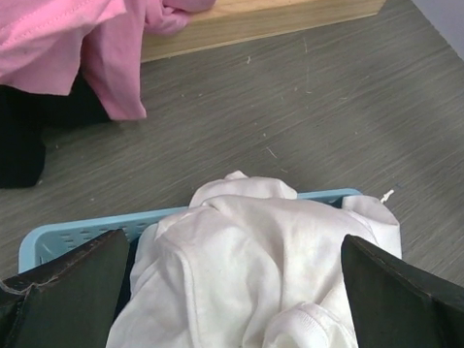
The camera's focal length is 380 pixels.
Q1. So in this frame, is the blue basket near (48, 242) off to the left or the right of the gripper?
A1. left

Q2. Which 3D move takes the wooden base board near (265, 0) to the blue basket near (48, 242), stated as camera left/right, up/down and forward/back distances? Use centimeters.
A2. left by 18, then down by 28, then back by 17

